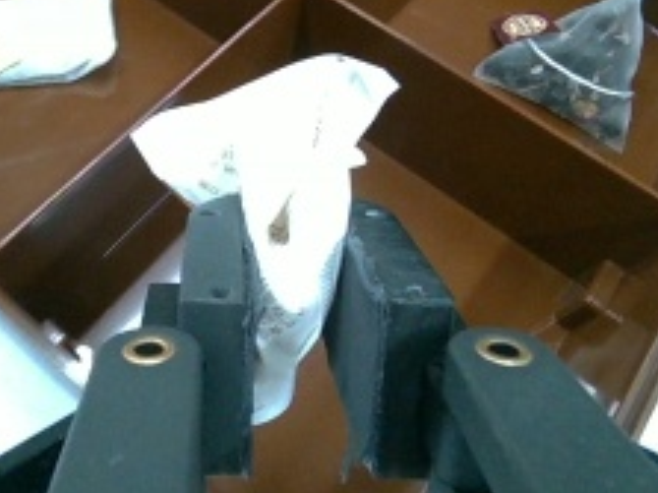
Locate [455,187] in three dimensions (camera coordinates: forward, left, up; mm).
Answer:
(214, -40, 19)

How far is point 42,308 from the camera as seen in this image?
16.8cm

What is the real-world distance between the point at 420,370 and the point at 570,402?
1.8 cm

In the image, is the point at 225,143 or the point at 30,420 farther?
the point at 30,420

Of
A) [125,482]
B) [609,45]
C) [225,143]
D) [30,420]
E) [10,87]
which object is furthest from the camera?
[609,45]

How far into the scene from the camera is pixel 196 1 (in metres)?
0.220

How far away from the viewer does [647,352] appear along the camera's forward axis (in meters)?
0.148

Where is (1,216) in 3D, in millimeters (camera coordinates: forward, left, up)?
(187, 102, 9)

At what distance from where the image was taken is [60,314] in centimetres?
17.6

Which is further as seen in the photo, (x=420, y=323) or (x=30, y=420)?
(x=30, y=420)

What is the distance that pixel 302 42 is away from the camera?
0.205 meters

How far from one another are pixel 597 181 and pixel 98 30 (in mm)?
165

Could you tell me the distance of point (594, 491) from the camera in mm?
55

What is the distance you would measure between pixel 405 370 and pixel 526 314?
139mm

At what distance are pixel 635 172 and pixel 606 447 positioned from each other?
0.656 ft

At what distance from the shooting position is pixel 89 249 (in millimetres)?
172

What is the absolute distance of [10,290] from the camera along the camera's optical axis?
147 mm

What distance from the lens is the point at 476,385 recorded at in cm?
6.7

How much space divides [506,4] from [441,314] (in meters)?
0.220

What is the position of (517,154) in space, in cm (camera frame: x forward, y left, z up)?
(18.9, -5.2, 2.6)

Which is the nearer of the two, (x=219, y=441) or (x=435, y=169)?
(x=219, y=441)

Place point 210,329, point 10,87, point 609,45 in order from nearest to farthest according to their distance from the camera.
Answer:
point 210,329
point 10,87
point 609,45

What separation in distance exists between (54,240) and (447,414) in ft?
0.375
